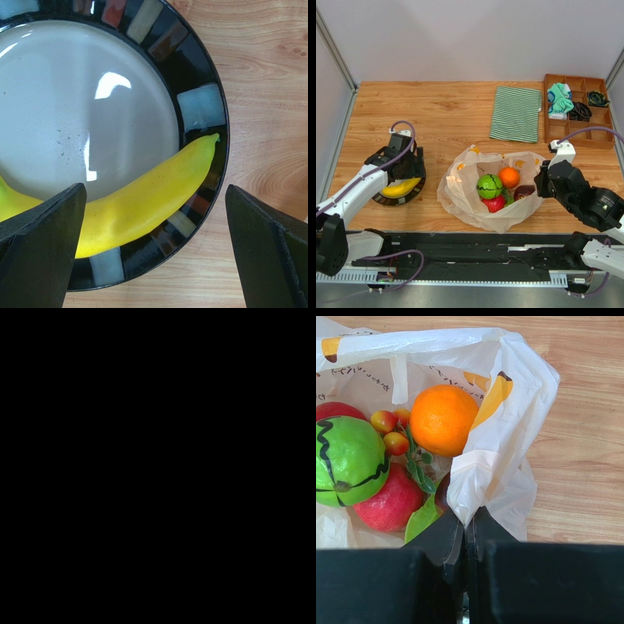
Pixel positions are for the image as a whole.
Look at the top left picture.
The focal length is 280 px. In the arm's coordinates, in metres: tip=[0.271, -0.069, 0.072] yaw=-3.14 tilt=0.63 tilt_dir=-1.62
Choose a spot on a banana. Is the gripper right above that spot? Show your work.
Banana: at (136, 205)
Where the gripper would land: (154, 172)
Offset right in the picture ≈ -0.011 m
Offset up in the picture ≈ -0.019 m
Picture right, in the arm's axes = (cos(yaw), sin(yaw)) = (cos(-3.14), sin(-3.14)) = (-1.000, -0.002)
Picture up, in the arm's axes = (-sin(yaw), cos(yaw)) = (0.002, -1.000)
Move = offset right × picture right + offset up × picture up = -0.011 × (-1.000, -0.002) + (-0.019) × (0.002, -1.000) = (0.011, 0.019) m
New position = tip + move = (0.271, -0.069) + (0.011, 0.019) = (0.282, -0.050) m
Length of the move = √(0.011² + 0.019²) = 0.022 m
Lined up (within 0.02 m)? 0.022 ≥ 0.02, so no
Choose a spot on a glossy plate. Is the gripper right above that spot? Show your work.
Glossy plate: at (72, 122)
Where the gripper would land: (154, 172)
Offset right in the picture ≈ -0.058 m
Offset up in the picture ≈ 0.029 m
Picture right, in the arm's axes = (cos(yaw), sin(yaw)) = (cos(-3.14), sin(-3.14)) = (-1.000, -0.002)
Picture up, in the arm's axes = (-sin(yaw), cos(yaw)) = (0.002, -1.000)
Move = offset right × picture right + offset up × picture up = -0.058 × (-1.000, -0.002) + 0.029 × (0.002, -1.000) = (0.058, -0.029) m
New position = tip + move = (0.271, -0.069) + (0.058, -0.029) = (0.329, -0.098) m
Length of the move = √(0.058² + (-0.029)²) = 0.065 m
Lined up (within 0.02 m)? 0.065 ≥ 0.02, so no
